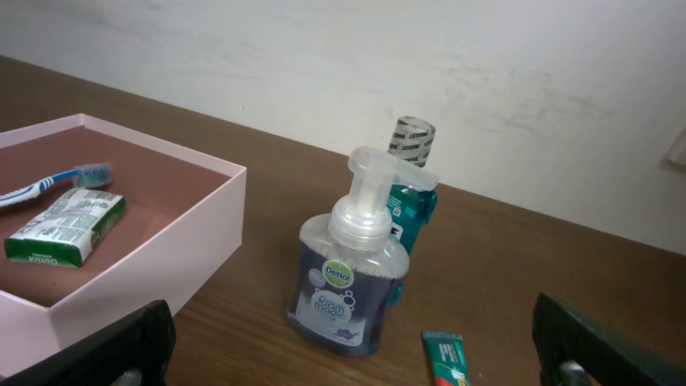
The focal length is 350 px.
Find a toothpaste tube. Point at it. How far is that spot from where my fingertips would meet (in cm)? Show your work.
Where the fingertips would meet: pixel (339, 319), depth ≈ 9.5 cm
Toothpaste tube: pixel (442, 342), depth ≈ 30.0 cm
Forward = object depth - fingertip depth = 30.0 - 9.5 = 20.5 cm
Right of the fingertips ≈ 8.9 cm
Down from the fingertips ≈ 9.6 cm
Straight-line distance = √(forward² + right² + down²) = √(20.5² + 8.9² + 9.6²) = 24.3 cm
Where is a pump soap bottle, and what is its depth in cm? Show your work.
Pixel: (354, 257)
Edges: (301, 229), (406, 270)
Span in pixels = √((406 - 301)² + (270 - 229)²) = 113 px
Physical span ≈ 8.0 cm
Depth = focal length · physical span / span in pixels = 350 · 8.0 / 113 = 24.8 cm
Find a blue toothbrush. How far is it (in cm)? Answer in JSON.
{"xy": [91, 176], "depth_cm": 35.4}
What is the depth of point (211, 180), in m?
0.34
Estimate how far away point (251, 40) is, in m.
0.60
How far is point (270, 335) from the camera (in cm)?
28.2
